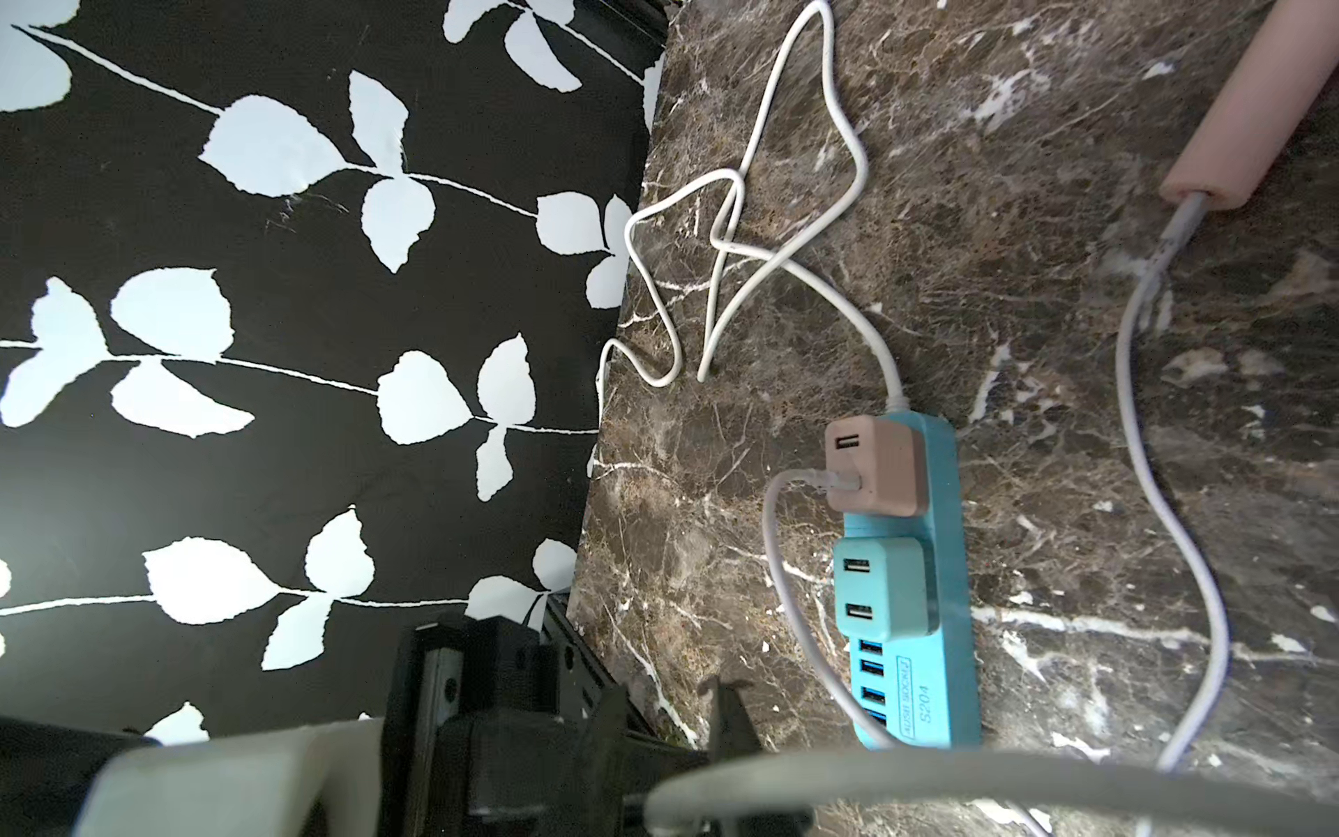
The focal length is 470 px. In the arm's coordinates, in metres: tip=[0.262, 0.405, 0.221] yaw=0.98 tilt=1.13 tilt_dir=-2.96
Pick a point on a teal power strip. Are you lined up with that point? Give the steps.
Teal power strip: at (949, 566)
Where the gripper would land if lowered vertically: (1054, 625)
Error right in the image ≈ -0.032 m
Error up in the image ≈ 0.023 m
Image right, in the arm's axes = (cos(yaw), sin(yaw)) = (cos(0.98), sin(0.98)) = (0.557, 0.830)
Image up, in the arm's axes = (-sin(yaw), cos(yaw)) = (-0.830, 0.557)
Move = error right * image right + error up * image up = -0.032 * (0.557, 0.830) + 0.023 * (-0.830, 0.557) = (-0.037, -0.014) m
Goal = tip + move = (0.262, 0.405) + (-0.037, -0.014) = (0.225, 0.391) m
Length of the move = sqrt((-0.037)^2 + (-0.014)^2) = 0.040 m
Lined up (within 0.02 m)? 0.040 >= 0.02, so no
